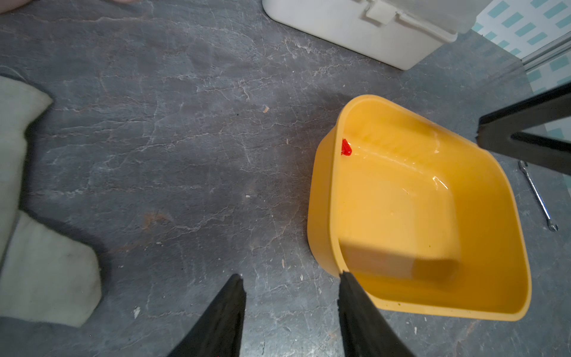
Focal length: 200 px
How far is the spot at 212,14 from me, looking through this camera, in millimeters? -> 219 mm
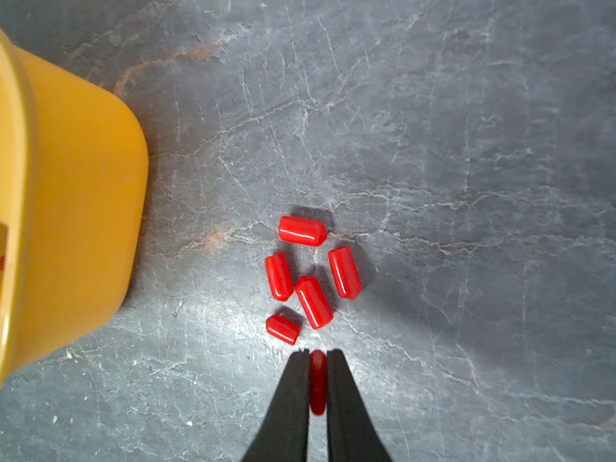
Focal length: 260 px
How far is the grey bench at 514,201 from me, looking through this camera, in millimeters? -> 106 mm
